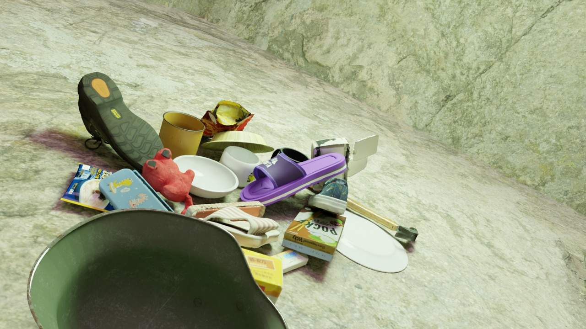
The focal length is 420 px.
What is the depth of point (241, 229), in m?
0.701
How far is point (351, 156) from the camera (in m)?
1.065
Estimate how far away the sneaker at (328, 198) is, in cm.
98.5
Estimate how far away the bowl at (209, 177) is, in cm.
91.7
